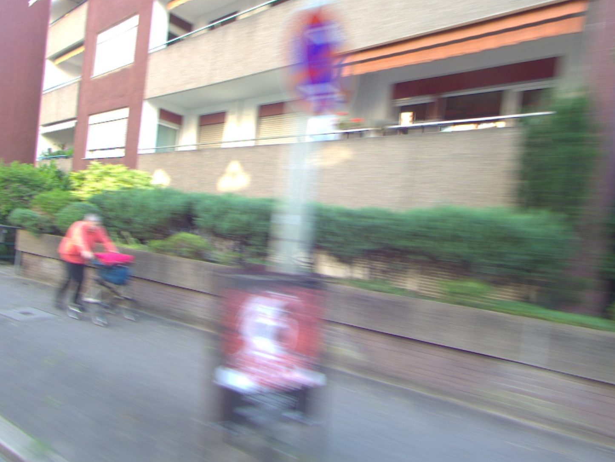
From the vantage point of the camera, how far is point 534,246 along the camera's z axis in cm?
412

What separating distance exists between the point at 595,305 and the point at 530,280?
4.42ft

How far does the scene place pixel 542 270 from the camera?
4.33m

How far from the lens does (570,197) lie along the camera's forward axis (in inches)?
186

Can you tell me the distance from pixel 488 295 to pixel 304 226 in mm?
2363

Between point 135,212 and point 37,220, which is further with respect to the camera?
point 37,220

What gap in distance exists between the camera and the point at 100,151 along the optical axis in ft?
46.8

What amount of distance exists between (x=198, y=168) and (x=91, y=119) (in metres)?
7.15

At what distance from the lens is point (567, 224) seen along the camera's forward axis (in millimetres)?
4722

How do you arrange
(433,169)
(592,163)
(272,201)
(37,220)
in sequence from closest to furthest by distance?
(592,163), (433,169), (272,201), (37,220)

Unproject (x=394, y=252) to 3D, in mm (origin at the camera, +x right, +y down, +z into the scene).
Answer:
(955, 226, 4605)

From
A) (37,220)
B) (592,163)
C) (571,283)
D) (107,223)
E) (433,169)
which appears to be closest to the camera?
(592,163)

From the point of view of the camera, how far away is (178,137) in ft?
43.5

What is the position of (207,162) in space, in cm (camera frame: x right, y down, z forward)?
(-235, -153, 990)

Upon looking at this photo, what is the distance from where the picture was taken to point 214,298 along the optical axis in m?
5.70

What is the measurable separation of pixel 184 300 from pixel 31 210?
5.00 meters

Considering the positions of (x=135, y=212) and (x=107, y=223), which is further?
(x=107, y=223)

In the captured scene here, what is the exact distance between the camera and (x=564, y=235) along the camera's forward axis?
14.2ft

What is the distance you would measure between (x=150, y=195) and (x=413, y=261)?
4667 millimetres

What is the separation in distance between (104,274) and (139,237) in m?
1.53

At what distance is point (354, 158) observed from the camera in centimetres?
711

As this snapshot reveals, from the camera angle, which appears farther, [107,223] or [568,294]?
[107,223]

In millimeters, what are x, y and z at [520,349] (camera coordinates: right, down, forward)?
(1915, 1029, 3767)
